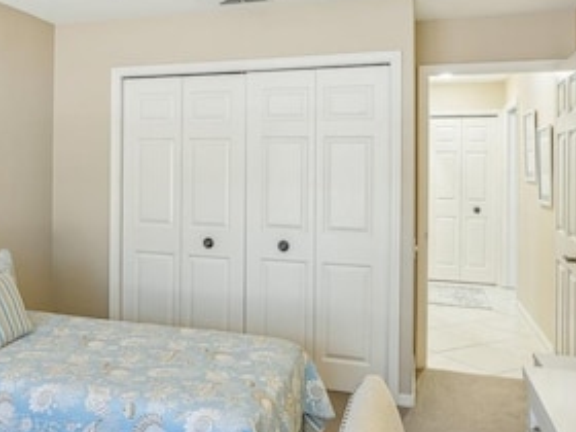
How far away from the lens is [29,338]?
2.63 m

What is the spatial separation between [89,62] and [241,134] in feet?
4.24

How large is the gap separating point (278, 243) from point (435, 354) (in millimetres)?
1829

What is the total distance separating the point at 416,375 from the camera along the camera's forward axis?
433 cm

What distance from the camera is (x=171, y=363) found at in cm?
242

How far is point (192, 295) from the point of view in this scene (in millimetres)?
4038

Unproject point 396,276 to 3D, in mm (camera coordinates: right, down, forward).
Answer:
(626, 353, 3713)

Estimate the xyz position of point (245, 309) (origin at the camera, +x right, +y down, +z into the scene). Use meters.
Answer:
(-0.31, 0.62, 3.97)

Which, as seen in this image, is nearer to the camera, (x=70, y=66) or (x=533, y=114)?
(x=70, y=66)

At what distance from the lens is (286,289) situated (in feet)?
12.8

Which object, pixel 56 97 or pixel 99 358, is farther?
pixel 56 97

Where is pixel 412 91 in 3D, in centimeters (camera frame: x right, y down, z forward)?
(73, -78, 362)

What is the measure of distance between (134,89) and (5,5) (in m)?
1.03

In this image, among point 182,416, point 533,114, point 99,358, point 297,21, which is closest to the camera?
point 182,416

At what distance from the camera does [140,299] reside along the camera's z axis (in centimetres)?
410

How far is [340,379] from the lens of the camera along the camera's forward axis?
3.86m

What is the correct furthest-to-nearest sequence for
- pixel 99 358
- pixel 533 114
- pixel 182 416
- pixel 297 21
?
pixel 533 114, pixel 297 21, pixel 99 358, pixel 182 416

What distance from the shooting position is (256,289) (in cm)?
395

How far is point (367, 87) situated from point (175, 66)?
4.30 feet

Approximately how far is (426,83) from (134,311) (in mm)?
2635

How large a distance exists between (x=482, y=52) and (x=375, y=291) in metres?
1.79

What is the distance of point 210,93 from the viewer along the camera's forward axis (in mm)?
3912

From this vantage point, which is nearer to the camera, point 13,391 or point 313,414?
point 13,391
